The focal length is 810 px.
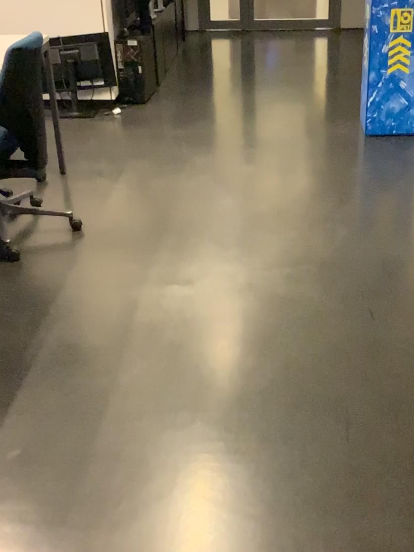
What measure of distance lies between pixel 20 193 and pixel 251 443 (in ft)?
7.55

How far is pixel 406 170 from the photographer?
14.5 ft

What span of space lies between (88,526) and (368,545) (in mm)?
707

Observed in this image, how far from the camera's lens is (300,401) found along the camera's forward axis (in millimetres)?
2500

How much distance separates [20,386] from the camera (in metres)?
2.65

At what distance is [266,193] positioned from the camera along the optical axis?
4.18 m

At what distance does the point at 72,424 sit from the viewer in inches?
96.4

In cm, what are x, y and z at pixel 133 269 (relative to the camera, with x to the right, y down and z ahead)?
(-31, -3, 343)

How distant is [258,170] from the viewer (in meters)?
4.49

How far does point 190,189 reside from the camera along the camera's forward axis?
4.26 m

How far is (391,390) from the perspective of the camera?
2.53 meters

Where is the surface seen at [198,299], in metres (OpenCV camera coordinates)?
(-0.03, 0.09, 3.16)

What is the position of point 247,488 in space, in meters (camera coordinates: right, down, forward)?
(0.11, 0.57, 2.15)

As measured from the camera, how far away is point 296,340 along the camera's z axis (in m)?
2.84
